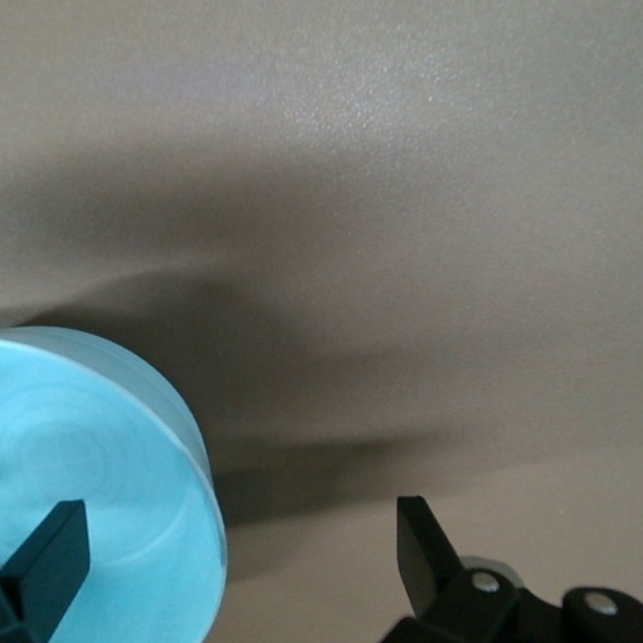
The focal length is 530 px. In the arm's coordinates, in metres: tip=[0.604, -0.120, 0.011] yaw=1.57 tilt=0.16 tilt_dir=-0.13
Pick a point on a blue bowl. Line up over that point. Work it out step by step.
Blue bowl: at (3, 466)
Where the gripper would land: (246, 479)
Offset right in the image ≈ -0.083 m
Offset up in the image ≈ 0.006 m
Image right, in the arm's axes = (cos(yaw), sin(yaw)) = (cos(1.57), sin(1.57)) = (0.001, 1.000)
Image up, in the arm's axes = (-sin(yaw), cos(yaw)) = (-1.000, 0.001)
Move = offset right × image right + offset up × image up = -0.083 × (0.001, 1.000) + 0.006 × (-1.000, 0.001) = (-0.006, -0.083) m
Target = tip + move = (0.604, -0.120) + (-0.006, -0.083) = (0.598, -0.203) m
Distance to move = √((-0.006)² + (-0.083)²) = 0.083 m
Lined up before the move (within 0.02 m)? 0.083 ≥ 0.02, so no
